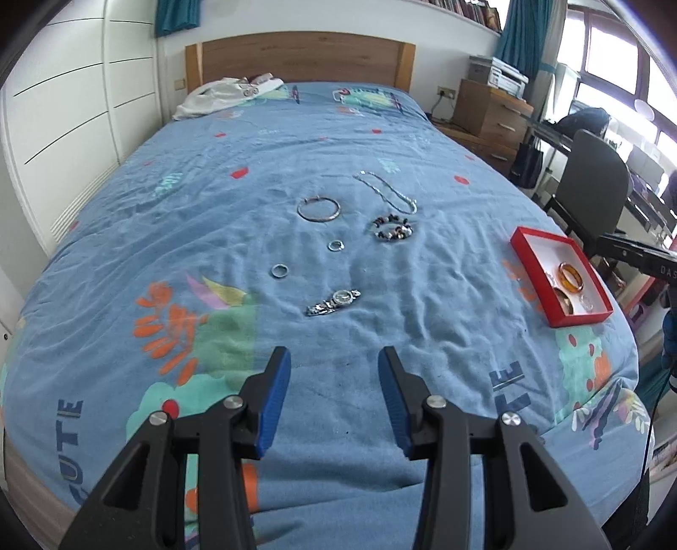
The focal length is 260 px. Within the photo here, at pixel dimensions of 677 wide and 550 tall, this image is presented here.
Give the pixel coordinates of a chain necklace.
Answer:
(387, 193)

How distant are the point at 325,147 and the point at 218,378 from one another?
61.3cm

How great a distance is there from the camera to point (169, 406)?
0.204 m

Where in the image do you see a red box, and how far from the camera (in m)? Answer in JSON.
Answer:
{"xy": [534, 239], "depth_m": 0.414}

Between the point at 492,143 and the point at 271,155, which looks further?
the point at 492,143

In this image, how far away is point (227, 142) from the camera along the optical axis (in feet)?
2.101

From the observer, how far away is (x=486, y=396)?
0.234 meters

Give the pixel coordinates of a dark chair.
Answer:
(593, 186)

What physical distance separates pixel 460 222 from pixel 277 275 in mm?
340

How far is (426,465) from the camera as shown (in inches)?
7.30

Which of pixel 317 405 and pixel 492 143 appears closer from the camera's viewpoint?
pixel 317 405

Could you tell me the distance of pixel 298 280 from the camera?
1.042 feet

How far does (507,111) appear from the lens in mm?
1240

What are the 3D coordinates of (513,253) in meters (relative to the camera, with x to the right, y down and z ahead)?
(0.330, -0.059, 0.397)

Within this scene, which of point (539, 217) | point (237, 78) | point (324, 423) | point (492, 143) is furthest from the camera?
point (492, 143)

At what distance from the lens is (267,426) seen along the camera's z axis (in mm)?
73

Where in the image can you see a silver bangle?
[318, 208]

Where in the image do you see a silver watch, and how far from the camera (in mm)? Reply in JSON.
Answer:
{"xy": [333, 301], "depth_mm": 304}

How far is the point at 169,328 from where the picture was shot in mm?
257

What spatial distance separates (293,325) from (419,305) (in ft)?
0.498

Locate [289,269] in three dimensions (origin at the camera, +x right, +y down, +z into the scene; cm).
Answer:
(-5.8, -1.9, 32.7)

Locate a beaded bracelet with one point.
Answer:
(392,229)

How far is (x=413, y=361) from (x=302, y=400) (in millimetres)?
122
